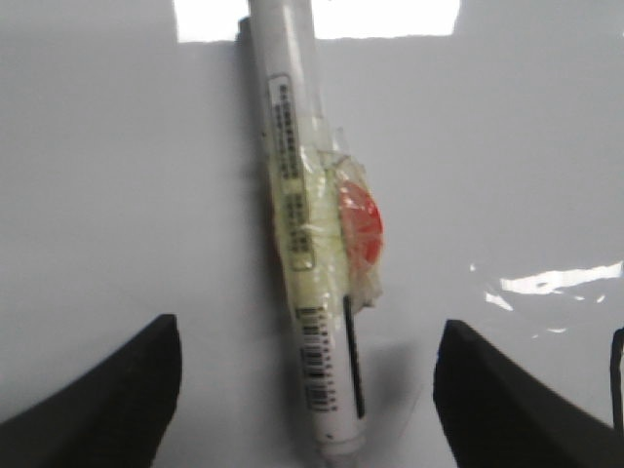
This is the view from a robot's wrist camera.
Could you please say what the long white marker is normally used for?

Writing or drawing

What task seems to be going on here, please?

The gripper seems to be positioned to pick up or put down an item on the pale surface.

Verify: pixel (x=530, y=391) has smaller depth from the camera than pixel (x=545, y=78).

Yes

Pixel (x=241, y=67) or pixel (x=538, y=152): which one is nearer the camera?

pixel (x=241, y=67)

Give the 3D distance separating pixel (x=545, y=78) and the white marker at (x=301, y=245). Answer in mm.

99

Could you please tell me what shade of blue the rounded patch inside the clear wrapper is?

The rounded patch inside the clear wrapper is red, not blue.

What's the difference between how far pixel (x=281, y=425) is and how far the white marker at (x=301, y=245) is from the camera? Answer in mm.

22

